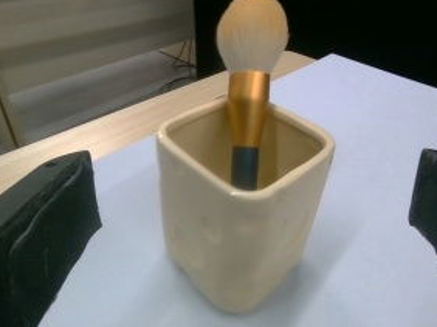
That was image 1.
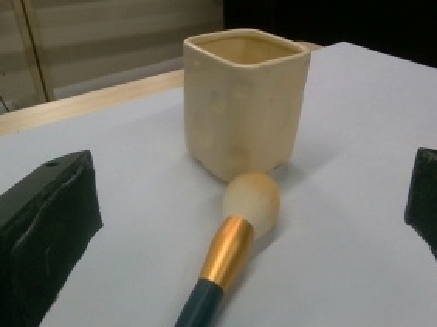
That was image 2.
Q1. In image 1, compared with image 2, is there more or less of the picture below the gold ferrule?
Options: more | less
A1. more

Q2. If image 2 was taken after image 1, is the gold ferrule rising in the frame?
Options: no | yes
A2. no

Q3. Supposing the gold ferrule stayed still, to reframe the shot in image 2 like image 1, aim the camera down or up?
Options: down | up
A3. down

